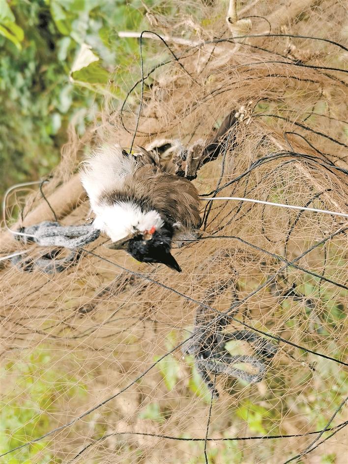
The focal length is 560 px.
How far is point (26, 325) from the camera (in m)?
0.428
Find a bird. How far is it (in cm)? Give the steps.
Location: (139, 202)
Edge pixels: (92, 153), (180, 271)
Apparent span = √((180 − 92)² + (271 − 153)²) = 147 px
Actual span ≈ 10.5 cm
Depth = focal length × actual span ÷ apparent span = 560 × 10.5 ÷ 147 = 40.0 cm
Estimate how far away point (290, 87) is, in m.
0.450
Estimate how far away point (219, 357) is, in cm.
41.2
